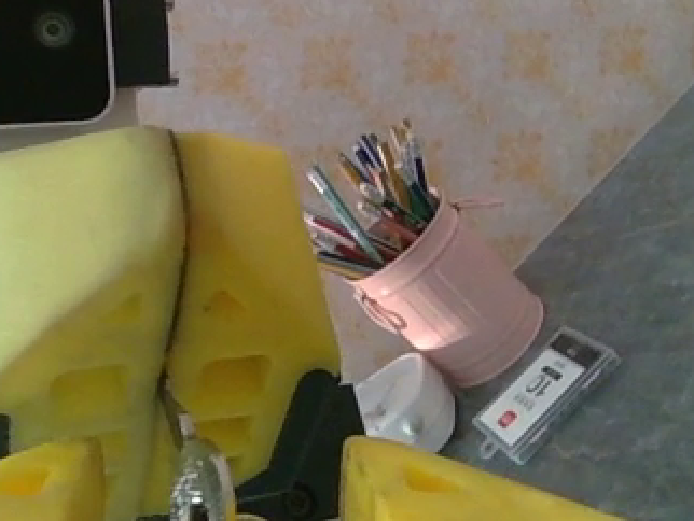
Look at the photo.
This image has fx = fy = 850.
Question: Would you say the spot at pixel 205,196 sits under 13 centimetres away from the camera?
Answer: Yes.

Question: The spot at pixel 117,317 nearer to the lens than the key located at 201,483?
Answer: Yes.

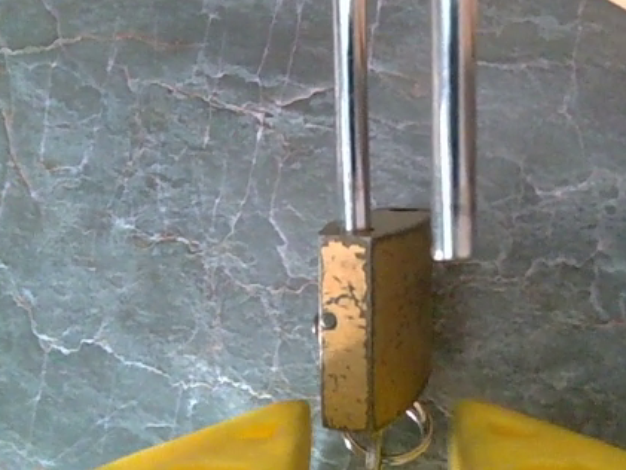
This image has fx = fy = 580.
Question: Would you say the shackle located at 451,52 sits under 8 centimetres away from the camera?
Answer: Yes.

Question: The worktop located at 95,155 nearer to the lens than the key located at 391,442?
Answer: No.

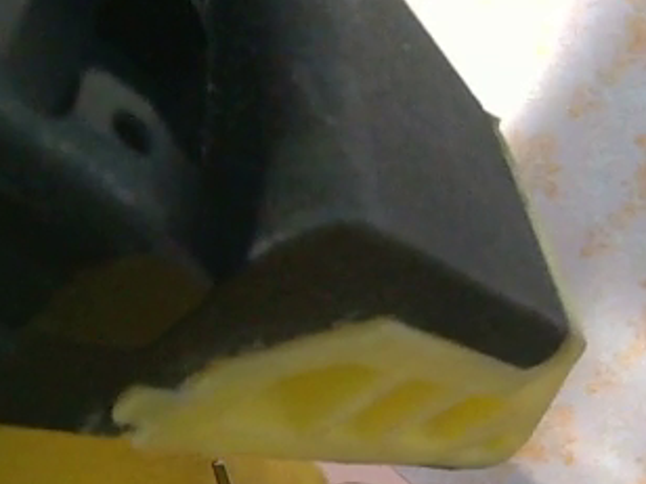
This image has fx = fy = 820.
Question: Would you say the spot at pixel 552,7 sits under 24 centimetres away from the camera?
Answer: No.

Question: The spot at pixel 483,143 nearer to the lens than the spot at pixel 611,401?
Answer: Yes.

